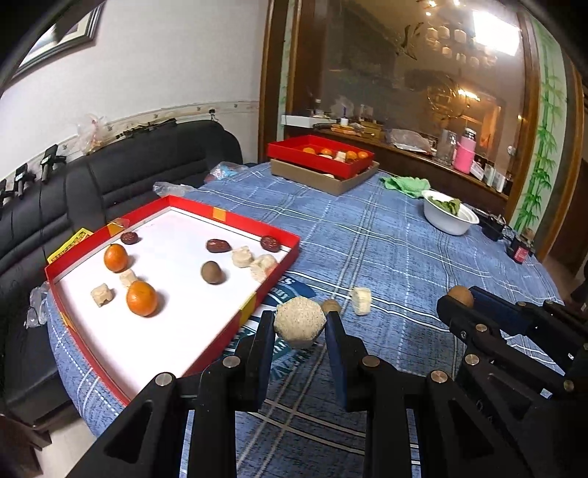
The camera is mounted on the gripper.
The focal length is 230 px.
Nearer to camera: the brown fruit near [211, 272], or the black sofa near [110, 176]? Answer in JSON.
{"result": "brown fruit"}
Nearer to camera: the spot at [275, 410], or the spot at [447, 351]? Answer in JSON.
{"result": "spot at [275, 410]"}
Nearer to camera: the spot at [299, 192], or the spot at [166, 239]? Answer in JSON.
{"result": "spot at [166, 239]"}
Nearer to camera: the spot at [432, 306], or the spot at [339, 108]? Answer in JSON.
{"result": "spot at [432, 306]"}
